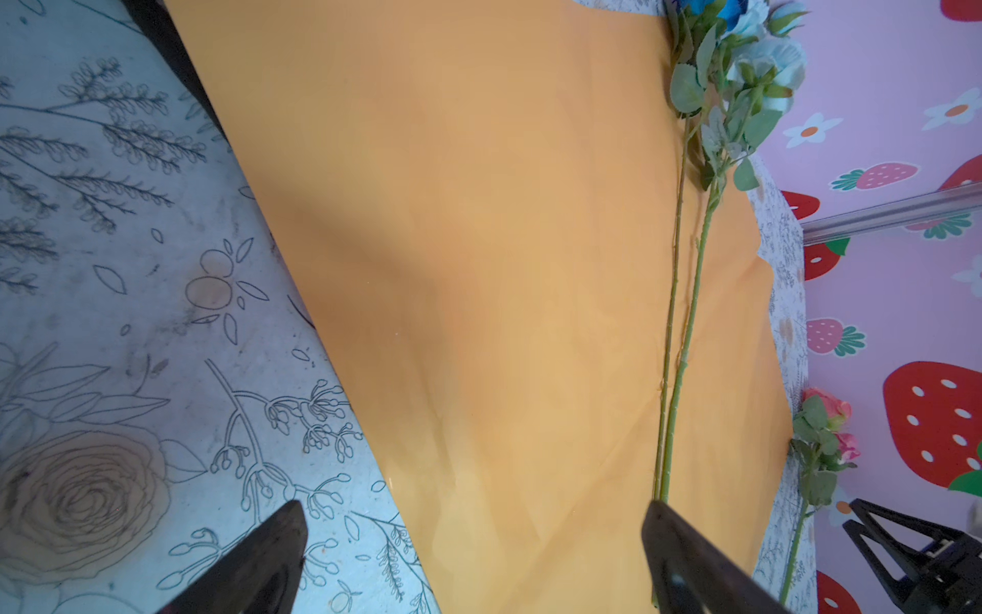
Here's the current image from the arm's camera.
Cam view up-or-down from the gripper's centerline for the orange paper wrap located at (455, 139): up
tool-frame move to the stem located at (721, 177) (cm; count left and up and forward as positive): (-25.9, 5.4, 31.8)
sideways alignment to the orange paper wrap (cm; count left as positive): 0.9
gripper advance to level with the orange paper wrap (cm): 14.2
